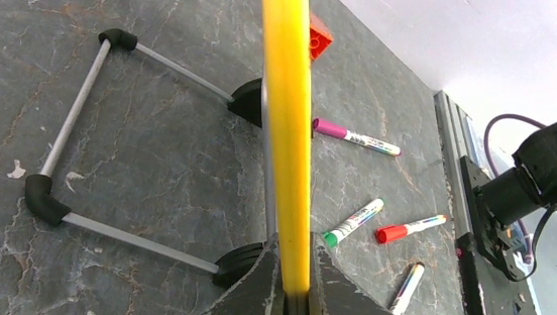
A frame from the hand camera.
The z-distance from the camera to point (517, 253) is 0.545 m.
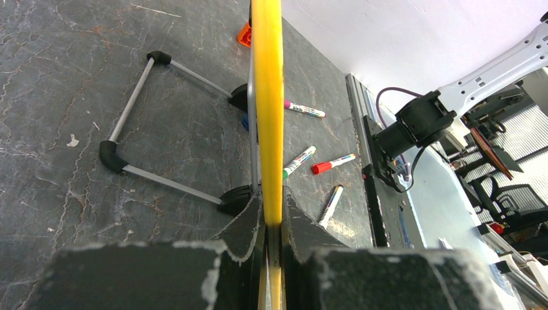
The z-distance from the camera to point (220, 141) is 0.295 m.
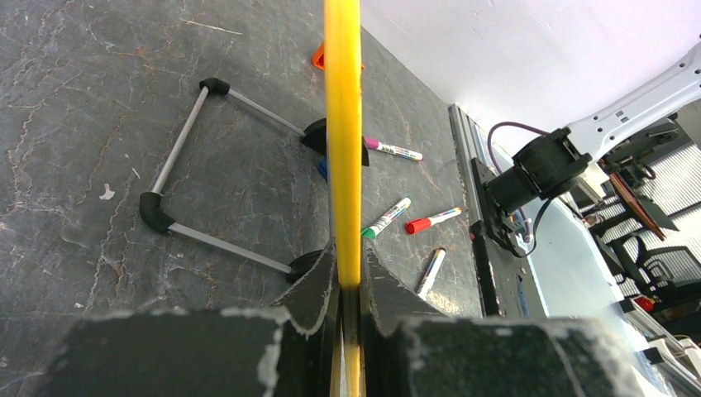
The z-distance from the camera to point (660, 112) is 0.458 m.
